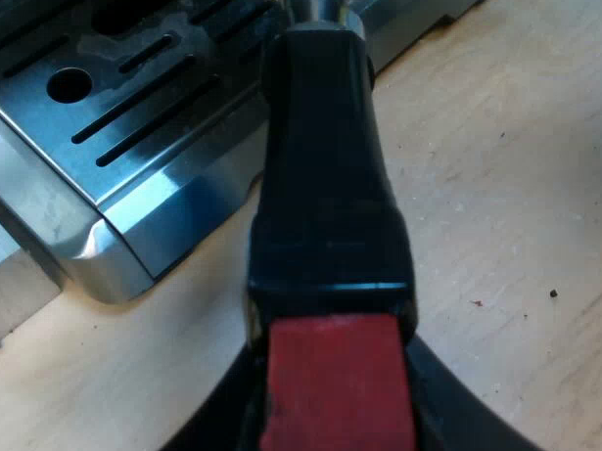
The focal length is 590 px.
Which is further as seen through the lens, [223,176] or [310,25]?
[223,176]

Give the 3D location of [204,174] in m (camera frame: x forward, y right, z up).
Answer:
(0.255, -0.041, 0.022)

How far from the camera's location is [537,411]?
0.868 ft

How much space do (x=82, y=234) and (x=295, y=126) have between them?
151 millimetres

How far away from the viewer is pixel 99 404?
0.843ft

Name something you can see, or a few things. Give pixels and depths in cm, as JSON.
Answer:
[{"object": "handle", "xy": [327, 170], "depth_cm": 10.2}, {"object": "slotted drip tray", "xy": [136, 112], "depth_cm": 25.8}, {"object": "wooden table", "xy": [498, 190], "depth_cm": 31.6}]

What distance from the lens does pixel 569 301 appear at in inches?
11.39

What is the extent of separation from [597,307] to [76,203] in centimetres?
24.4

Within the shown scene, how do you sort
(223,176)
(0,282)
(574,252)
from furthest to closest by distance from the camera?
(574,252)
(223,176)
(0,282)

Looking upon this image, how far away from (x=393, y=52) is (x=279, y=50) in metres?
0.203

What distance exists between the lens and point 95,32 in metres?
0.277

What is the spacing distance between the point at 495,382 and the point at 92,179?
0.197m

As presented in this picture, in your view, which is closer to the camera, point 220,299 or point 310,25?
point 310,25

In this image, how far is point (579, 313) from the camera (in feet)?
0.940

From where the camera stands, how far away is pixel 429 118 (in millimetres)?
335

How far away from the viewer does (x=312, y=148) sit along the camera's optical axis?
0.106 m

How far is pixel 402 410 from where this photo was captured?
0.082m

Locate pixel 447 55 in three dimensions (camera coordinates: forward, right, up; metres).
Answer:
(0.357, 0.087, 0.101)
